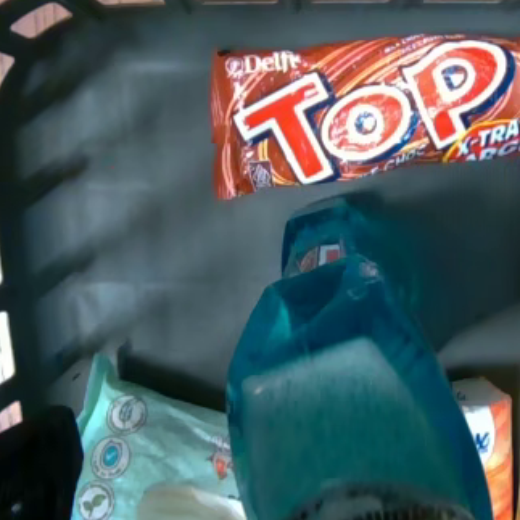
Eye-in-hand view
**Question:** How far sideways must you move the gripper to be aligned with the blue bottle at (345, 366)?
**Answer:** 4 mm right

